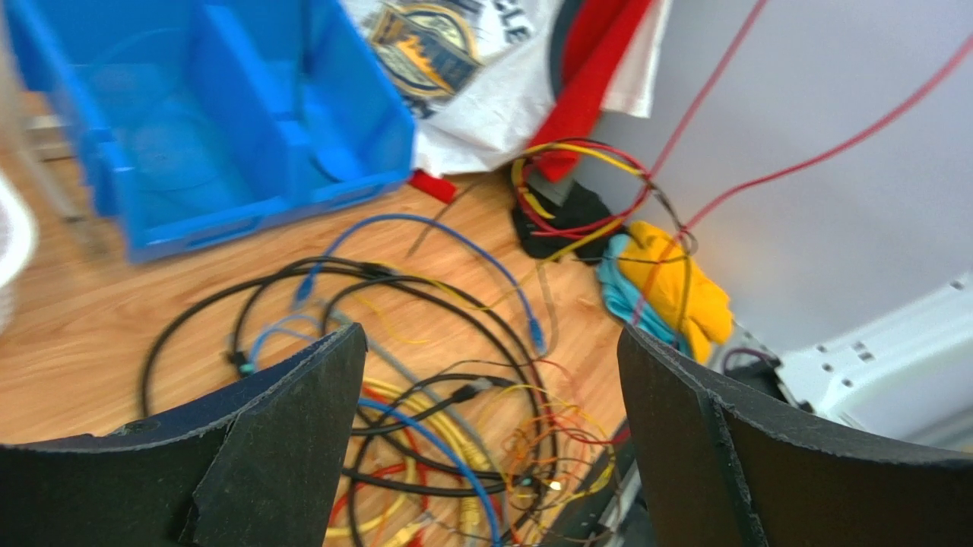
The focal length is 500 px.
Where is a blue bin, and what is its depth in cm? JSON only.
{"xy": [228, 145], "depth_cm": 52.3}
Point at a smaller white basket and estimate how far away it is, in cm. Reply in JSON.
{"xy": [18, 226], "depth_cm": 32.3}
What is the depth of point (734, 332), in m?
0.752
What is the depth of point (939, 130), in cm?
54.6
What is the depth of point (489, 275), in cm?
61.6
